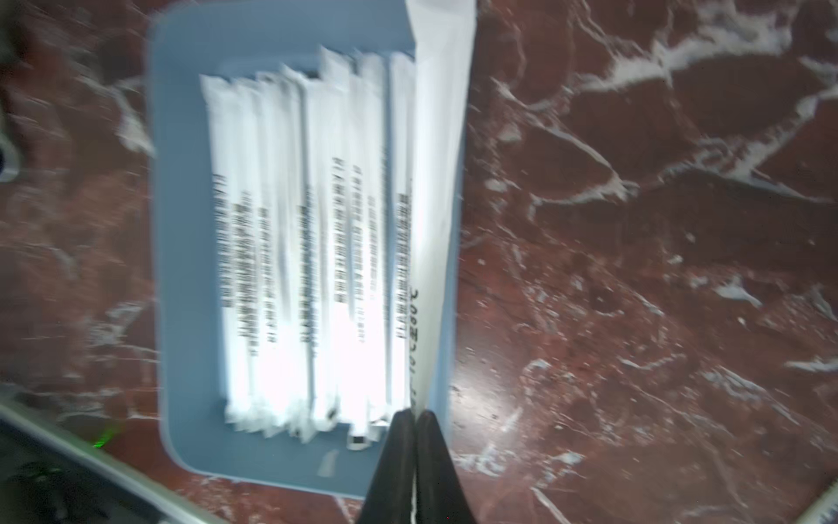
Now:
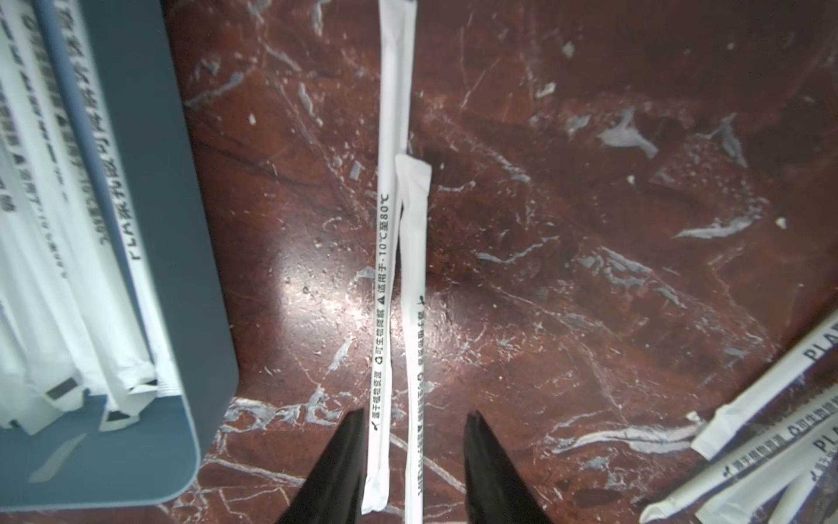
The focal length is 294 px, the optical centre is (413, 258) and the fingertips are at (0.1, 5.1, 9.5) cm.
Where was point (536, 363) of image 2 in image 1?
[667, 452]
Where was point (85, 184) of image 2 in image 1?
[385, 292]
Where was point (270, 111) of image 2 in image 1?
[493, 258]
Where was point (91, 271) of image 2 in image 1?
[375, 342]
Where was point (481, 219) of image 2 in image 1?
[626, 336]
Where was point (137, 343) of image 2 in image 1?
[386, 390]
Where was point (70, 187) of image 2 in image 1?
[377, 292]
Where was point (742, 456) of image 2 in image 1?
out of view
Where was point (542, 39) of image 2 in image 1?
[672, 230]
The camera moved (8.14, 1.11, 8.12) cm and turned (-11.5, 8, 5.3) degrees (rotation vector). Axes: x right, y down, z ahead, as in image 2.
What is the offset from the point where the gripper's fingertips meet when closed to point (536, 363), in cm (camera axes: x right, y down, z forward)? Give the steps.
Same point in image 1: (667, 452)
Lens distortion: small
With the camera's turn undone = (667, 452) rotated by (11.5, -8, -5.3) degrees = (596, 345)
Shift in x = 596 − 536 = 60 px
Pixels from centre = 596 − 413 = 183 px
Depth = (focal length × move right − pixels from centre × move ahead) / shift = (294 × 8.14 − 183 × 8.12) / 60 = (2393.16 − 1485.96) / 60 = 907.2 / 60 = 15.1 cm
Right of the camera ≈ 6.3 cm
Down from the camera ≈ 5.0 cm
From the fingertips = (right, down, depth) − fingertips = (6.3, 5.0, 15.1) − (0.1, 5.1, 9.5) = (6.2, -0.1, 5.6) cm
Between the fingers? no
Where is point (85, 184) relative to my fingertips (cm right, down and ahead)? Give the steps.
Same point in image 1: (385, 292)
Lens distortion: small
With the camera's turn undone = (385, 292) rotated by (11.5, -8, -5.3) degrees = (343, 237)
Shift in x = 343 − 85 = 258 px
Pixels from centre = 343 − 413 = -70 px
Depth = (focal length × move right − pixels from centre × move ahead) / shift = (294 × 8.14 − (-70) × 8.12) / 258 = (2393.16 − (-568.4)) / 258 = 2961.56 / 258 = 11.5 cm
Right of the camera ≈ -12.9 cm
Down from the camera ≈ -2.7 cm
From the fingertips = (right, down, depth) − fingertips = (-12.9, -2.7, 11.5) − (0.1, 5.1, 9.5) = (-13.0, -7.8, 2.0) cm
Between the fingers? no
